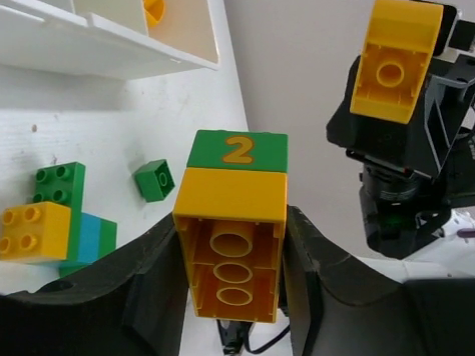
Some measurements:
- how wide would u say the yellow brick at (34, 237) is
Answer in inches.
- ~1.4 inches
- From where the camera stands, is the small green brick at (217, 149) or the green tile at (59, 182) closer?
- the small green brick
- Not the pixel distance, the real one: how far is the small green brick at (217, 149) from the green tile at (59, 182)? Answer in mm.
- ~166 millimeters
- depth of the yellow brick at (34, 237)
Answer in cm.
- ~21.7 centimeters
